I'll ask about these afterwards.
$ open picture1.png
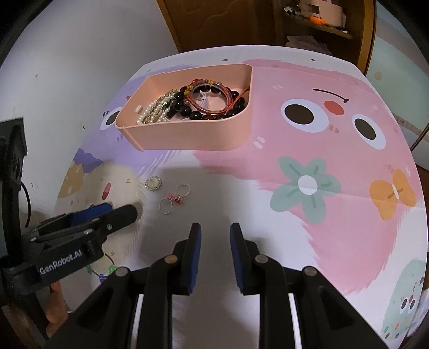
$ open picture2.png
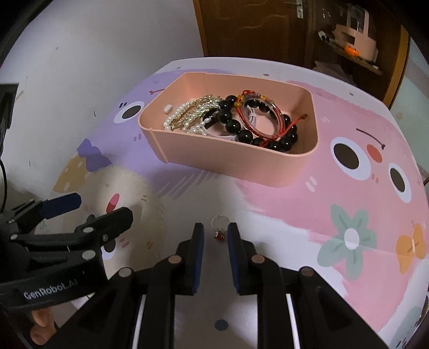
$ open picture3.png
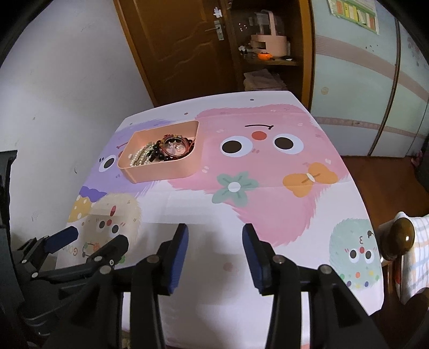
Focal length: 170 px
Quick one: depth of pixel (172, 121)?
463 millimeters.

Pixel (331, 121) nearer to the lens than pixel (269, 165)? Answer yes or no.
No.

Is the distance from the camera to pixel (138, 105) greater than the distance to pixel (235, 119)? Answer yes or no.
Yes.

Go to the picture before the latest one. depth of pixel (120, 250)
130 millimeters.

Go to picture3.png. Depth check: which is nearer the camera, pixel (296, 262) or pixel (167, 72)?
Pixel (296, 262).

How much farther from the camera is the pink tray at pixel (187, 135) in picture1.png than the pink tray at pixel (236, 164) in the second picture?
28 millimeters.

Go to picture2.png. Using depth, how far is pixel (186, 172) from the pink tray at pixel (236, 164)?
56 millimeters.

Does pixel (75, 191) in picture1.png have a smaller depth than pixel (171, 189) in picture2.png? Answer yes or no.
No.

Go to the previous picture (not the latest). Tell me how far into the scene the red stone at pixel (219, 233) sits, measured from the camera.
129 millimeters.

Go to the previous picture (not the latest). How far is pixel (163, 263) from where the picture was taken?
74 millimeters.

